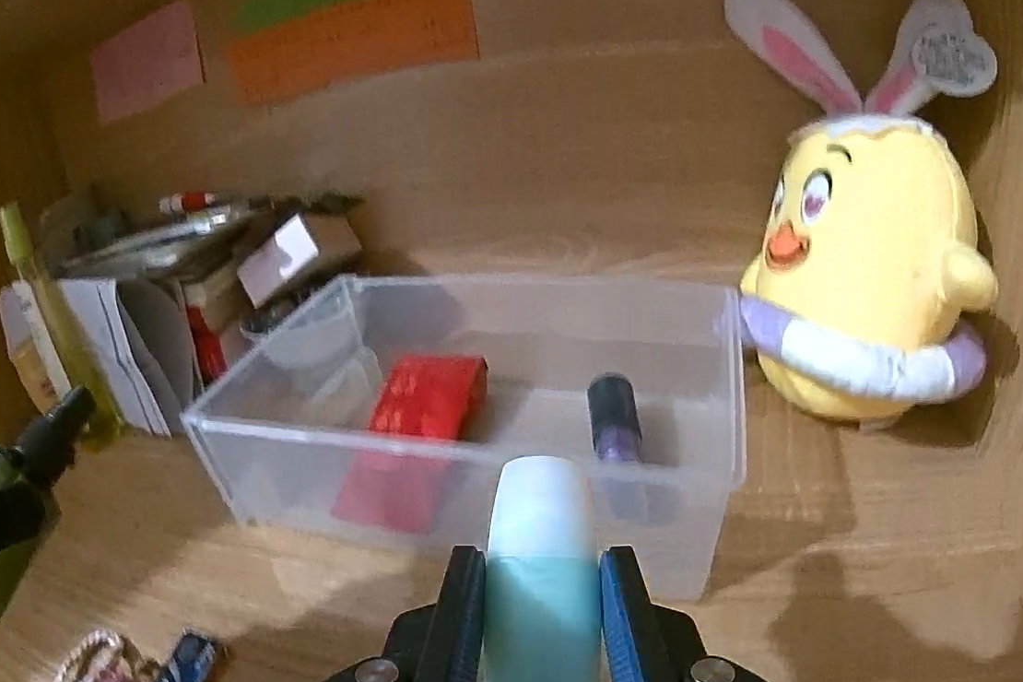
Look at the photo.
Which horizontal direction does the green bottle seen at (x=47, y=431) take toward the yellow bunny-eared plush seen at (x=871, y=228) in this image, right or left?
Right
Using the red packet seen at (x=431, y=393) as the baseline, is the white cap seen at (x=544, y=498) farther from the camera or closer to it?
Closer
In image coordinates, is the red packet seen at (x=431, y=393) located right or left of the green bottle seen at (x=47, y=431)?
Right
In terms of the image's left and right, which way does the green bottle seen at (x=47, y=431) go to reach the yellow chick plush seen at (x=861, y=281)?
Right
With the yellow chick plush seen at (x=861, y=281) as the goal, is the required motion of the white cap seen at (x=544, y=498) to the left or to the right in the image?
Right
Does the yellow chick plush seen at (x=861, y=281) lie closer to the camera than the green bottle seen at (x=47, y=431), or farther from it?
Farther
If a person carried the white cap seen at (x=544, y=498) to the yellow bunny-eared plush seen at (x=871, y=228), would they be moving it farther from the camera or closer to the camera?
Farther
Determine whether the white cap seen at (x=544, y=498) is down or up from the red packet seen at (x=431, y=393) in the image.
Down
